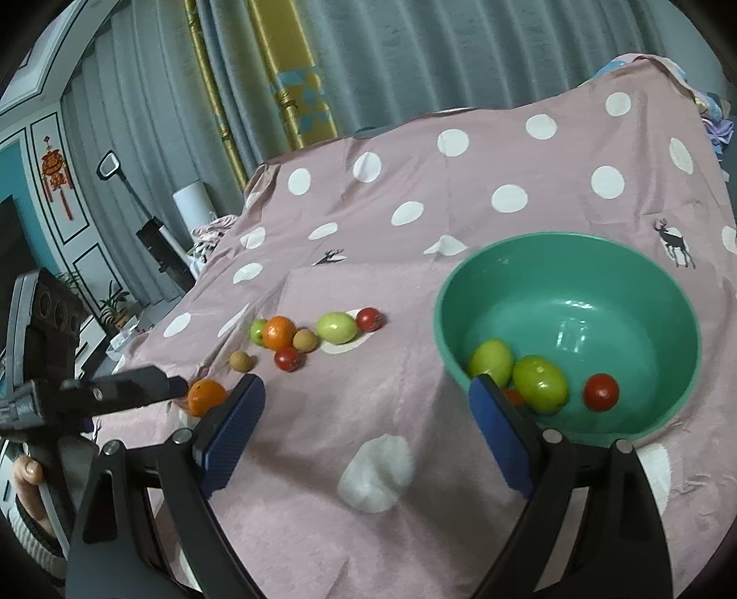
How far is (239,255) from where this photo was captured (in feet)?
2.163

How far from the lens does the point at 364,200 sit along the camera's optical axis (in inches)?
24.23

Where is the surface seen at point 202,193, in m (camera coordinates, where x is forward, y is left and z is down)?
(1.076, 0.783, -0.502)

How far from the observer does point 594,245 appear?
0.196 metres

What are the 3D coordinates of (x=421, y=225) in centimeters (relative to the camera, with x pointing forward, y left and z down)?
(49.2, -9.1, -13.7)

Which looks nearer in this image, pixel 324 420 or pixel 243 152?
pixel 324 420

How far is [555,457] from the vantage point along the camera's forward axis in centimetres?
5.8

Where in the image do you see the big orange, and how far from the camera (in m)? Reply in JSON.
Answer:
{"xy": [206, 396], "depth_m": 0.243}

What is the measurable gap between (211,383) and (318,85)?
3.629ft

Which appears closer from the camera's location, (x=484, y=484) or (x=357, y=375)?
(x=484, y=484)

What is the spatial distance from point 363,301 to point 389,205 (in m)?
0.307

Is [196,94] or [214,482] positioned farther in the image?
[196,94]

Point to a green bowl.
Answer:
(645, 271)

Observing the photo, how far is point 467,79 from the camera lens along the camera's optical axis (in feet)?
2.380

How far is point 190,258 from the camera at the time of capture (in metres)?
0.784

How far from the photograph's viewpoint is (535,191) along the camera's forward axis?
0.424 m

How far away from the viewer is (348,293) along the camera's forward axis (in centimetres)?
36.9

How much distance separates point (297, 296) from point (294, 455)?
9.46 inches

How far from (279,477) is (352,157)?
0.630m
